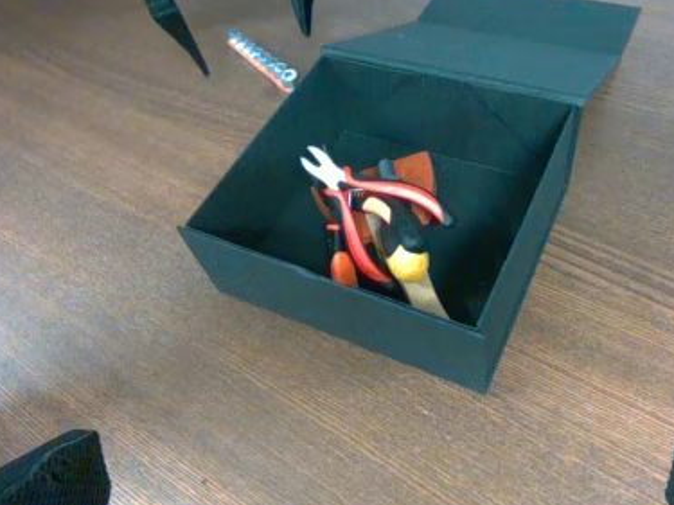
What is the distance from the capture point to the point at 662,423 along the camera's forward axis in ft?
1.05

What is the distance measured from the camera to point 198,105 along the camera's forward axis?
57.2cm

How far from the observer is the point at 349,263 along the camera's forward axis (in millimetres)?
404

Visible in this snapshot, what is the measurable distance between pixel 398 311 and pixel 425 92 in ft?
0.63

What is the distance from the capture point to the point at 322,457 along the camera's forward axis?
35.2 cm

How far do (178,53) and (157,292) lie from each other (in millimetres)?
302

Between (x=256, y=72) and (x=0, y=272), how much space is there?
0.29 metres

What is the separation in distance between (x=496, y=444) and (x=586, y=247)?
0.16 m

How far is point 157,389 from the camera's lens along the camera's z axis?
0.40m

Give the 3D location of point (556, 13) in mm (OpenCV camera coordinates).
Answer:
(216, -236, 555)

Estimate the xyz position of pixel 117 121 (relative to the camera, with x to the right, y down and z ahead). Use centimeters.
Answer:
(-21.0, -12.7, 58.0)

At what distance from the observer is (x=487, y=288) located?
0.39 metres

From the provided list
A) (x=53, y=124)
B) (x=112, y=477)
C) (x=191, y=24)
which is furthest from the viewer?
(x=191, y=24)

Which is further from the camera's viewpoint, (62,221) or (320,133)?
(62,221)

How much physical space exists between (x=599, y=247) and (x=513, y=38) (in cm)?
25.0

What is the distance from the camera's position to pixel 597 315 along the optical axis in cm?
36.7

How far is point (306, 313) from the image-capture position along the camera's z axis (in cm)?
38.4

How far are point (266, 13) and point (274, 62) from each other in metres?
0.11

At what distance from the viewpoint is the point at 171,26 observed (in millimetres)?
464

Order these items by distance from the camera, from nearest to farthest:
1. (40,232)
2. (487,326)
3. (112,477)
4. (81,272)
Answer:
(487,326) < (112,477) < (81,272) < (40,232)

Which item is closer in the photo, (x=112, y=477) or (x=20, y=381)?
(x=112, y=477)

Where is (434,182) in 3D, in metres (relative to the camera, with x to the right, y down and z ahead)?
(0.076, -0.054, 0.448)

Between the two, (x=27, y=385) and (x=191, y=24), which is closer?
(x=27, y=385)
